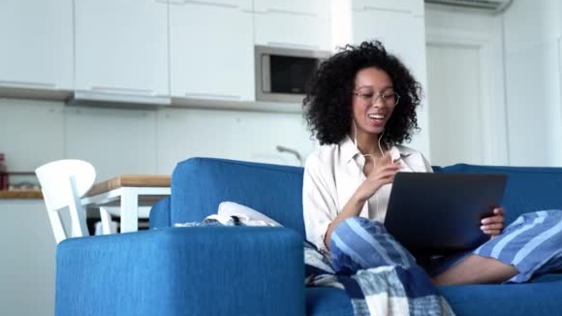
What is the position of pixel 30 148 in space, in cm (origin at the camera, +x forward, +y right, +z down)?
(457, -148, -5)

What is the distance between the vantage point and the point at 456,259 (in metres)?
2.03

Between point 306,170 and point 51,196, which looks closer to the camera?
point 306,170

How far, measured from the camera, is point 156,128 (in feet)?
16.0

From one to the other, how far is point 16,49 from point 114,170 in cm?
93

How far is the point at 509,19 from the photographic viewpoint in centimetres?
584

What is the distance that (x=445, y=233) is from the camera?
1968mm

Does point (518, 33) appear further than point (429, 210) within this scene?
Yes

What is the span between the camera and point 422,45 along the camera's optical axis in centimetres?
511

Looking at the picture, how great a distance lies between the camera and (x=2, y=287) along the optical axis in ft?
13.0

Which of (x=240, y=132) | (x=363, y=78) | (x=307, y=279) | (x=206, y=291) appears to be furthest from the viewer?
(x=240, y=132)

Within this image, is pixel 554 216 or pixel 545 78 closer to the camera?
pixel 554 216

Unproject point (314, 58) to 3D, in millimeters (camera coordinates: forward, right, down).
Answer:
(5050, 218, -649)

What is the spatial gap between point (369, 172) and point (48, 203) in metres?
1.28

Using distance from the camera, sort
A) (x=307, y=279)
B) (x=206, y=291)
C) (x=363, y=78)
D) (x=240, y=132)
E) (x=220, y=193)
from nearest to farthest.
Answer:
(x=206, y=291) < (x=307, y=279) < (x=220, y=193) < (x=363, y=78) < (x=240, y=132)

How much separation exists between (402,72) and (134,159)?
2.62 m

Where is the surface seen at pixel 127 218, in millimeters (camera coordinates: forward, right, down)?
(2652, -528, 208)

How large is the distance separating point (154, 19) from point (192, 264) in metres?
3.50

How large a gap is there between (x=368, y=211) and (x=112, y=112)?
2.90 metres

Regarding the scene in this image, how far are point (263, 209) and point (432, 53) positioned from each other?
3.84 m

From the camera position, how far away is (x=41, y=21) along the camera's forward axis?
4361mm

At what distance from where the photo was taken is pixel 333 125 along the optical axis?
8.03 feet

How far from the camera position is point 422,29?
513 centimetres
